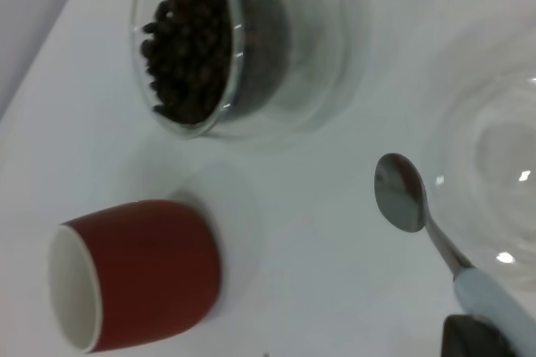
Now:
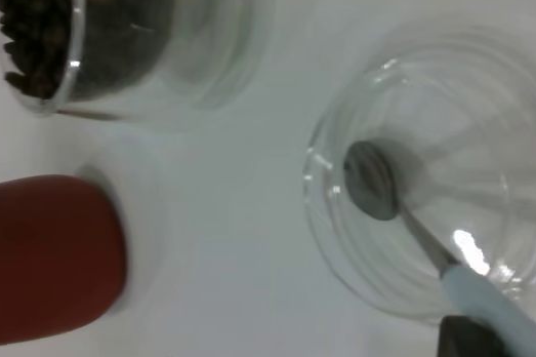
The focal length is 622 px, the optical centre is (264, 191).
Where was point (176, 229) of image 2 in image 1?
[274, 237]
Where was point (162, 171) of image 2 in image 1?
[259, 188]
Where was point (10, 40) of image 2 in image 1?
[155, 79]
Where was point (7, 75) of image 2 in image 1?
[154, 108]
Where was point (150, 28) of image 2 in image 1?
[277, 64]
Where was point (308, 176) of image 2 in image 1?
hidden
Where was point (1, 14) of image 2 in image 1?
[146, 60]
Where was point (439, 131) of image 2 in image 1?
[528, 134]
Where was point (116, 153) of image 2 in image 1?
[210, 176]
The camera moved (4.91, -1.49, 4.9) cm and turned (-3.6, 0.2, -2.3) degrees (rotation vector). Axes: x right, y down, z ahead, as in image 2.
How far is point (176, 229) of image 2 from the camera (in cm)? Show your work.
Same point in image 1: (274, 237)
Lens distortion: small
With the camera's turn undone = (274, 237) rotated by (3.6, -0.2, 2.3) degrees = (271, 198)
Disparity in x = 271 - 176 = 95 px
Pixels from centre = 271 - 264 = 7 px
Depth = (focal length · move right - pixels from centre · move ahead) / disparity = (622 · 4.91 - 7 · 4.9) / 95 = (3054.02 - 34.3) / 95 = 3019.72 / 95 = 31.8 cm
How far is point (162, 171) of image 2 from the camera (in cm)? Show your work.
Same point in image 1: (259, 188)
Lens distortion: small
With the camera's turn undone = (259, 188) rotated by (3.6, -0.2, 2.3) degrees = (258, 149)
Disparity in x = 258 - 162 = 96 px
Pixels from centre = 258 - 264 = -6 px
Depth = (focal length · move right - pixels from centre · move ahead) / disparity = (622 · 4.91 - (-6) · 4.9) / 96 = (3054.02 - (-29.4)) / 96 = 3083.42 / 96 = 32.1 cm
